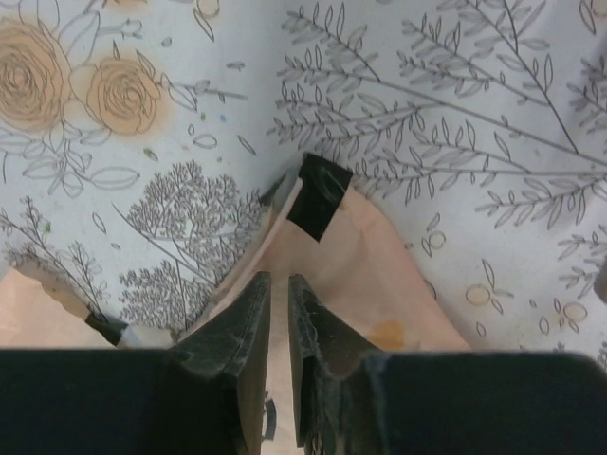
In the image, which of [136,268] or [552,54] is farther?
[136,268]

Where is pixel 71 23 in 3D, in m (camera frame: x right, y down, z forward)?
(-0.081, -0.071, 0.137)

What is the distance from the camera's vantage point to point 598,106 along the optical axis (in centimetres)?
13.0

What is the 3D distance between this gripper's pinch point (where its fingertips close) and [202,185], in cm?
4.6

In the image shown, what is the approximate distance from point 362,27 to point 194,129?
65 mm

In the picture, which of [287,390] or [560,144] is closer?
[560,144]

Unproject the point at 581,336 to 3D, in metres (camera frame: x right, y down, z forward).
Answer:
(0.101, 0.040, 0.153)

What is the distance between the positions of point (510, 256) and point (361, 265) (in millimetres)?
52

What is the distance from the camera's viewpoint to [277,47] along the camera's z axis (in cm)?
13.4

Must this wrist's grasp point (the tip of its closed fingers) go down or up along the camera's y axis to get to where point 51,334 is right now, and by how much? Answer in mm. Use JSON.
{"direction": "down", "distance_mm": 27}

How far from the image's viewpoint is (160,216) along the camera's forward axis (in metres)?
0.156

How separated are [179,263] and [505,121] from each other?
127 mm

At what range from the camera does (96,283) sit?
0.553ft

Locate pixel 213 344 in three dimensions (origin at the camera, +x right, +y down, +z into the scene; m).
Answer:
(-0.018, 0.024, 0.082)

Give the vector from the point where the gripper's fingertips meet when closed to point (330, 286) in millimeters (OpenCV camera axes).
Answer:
(19, 2, 6)

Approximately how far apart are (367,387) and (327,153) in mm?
112

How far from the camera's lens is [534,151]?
0.136m

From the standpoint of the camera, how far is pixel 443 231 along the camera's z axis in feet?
0.481

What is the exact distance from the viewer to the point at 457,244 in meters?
0.147

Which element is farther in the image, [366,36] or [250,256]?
[250,256]

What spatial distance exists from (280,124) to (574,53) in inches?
3.60

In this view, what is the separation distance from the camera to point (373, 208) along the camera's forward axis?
145mm

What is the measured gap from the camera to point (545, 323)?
15.3 cm

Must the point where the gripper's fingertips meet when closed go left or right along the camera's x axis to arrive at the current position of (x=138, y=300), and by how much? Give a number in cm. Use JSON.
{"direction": "left", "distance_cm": 6.0}
